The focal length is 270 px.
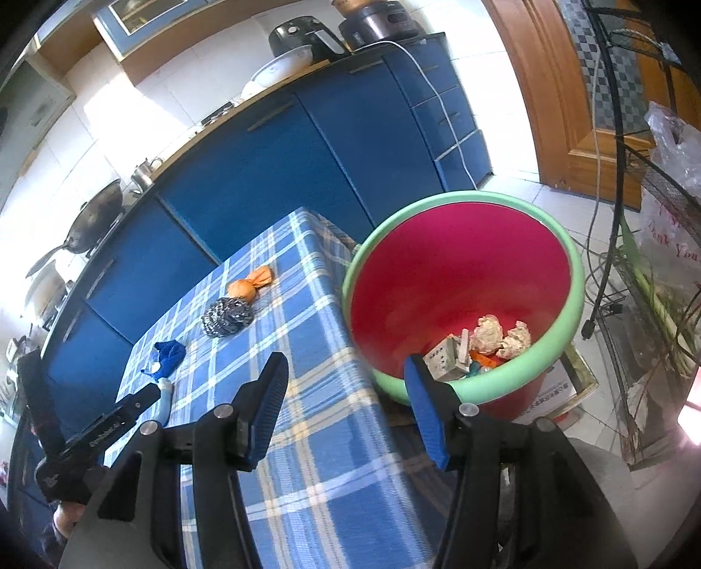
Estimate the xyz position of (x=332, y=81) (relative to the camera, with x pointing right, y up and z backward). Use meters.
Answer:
(-0.047, 0.636, -0.640)

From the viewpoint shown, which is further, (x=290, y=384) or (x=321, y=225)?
(x=321, y=225)

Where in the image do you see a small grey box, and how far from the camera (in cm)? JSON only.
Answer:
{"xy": [443, 358], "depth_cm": 35.4}

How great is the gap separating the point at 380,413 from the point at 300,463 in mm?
64

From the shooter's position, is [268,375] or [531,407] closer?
[268,375]

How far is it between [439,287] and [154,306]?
73.5 centimetres

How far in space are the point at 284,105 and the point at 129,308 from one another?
2.378ft

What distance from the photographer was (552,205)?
84.8cm

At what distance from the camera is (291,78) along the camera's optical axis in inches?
22.05

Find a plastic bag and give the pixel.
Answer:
(670, 244)

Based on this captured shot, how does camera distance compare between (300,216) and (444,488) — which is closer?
(444,488)

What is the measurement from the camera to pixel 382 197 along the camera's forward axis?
2.958 ft

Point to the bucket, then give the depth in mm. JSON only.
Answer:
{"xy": [464, 280], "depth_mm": 370}

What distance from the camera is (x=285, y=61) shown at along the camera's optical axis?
544 millimetres

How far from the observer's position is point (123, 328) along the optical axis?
585 millimetres

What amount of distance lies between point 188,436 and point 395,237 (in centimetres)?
30.7

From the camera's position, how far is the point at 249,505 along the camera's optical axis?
0.14 m

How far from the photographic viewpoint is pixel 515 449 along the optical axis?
59 mm

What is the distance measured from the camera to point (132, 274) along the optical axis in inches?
22.09

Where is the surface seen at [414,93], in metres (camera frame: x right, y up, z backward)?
(0.252, 0.738, -0.793)
